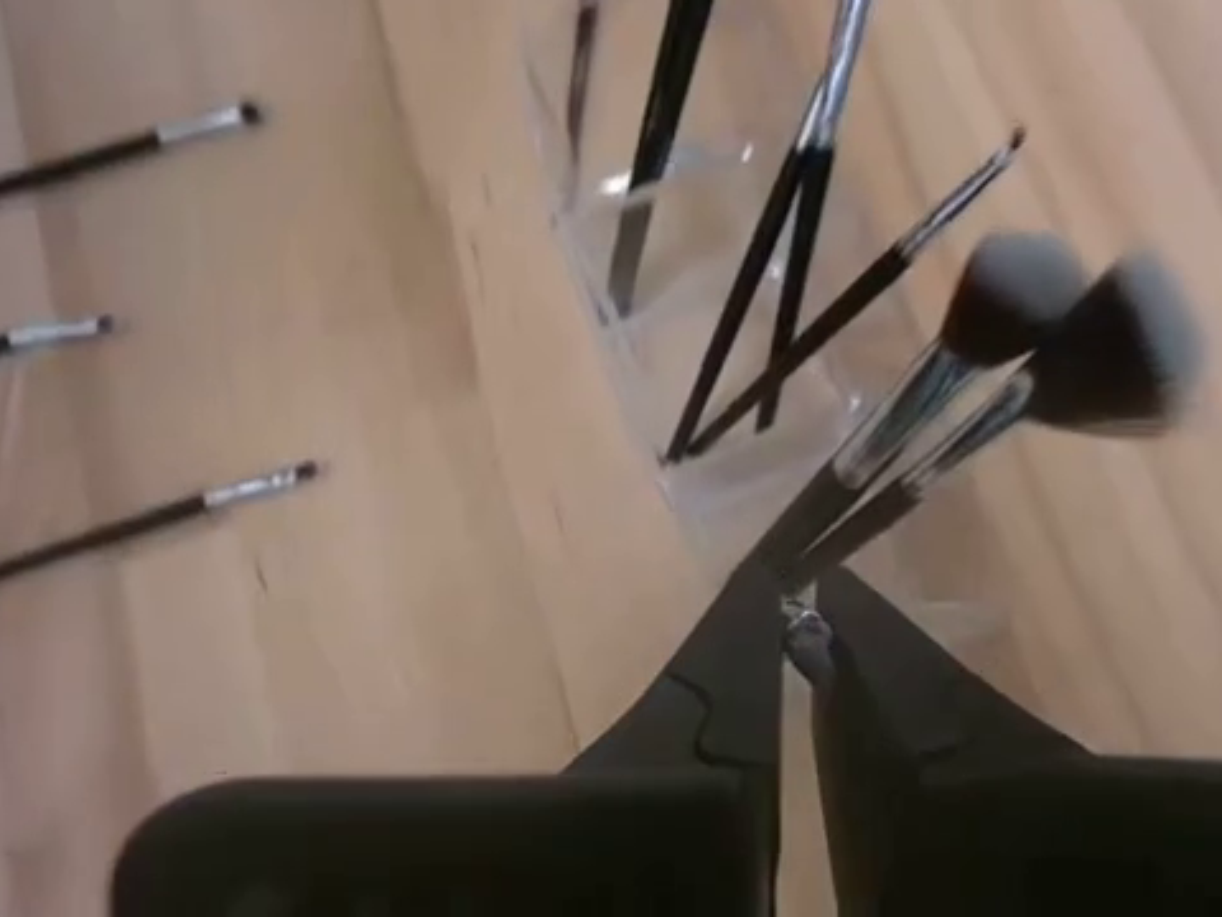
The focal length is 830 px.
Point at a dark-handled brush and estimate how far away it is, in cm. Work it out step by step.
Location: (747, 398)
Edge pixels: (689, 453), (1021, 144)
Apparent span = √((1021 - 689)² + (453 - 144)²) = 454 px
Real span ≈ 15.5 cm
Depth = focal length × real span / apparent span = 830 × 15.5 / 454 = 28.3 cm
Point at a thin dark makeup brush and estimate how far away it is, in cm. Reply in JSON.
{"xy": [243, 115], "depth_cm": 29.4}
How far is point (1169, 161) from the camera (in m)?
0.279
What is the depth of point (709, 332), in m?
0.277
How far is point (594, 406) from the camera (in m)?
0.276
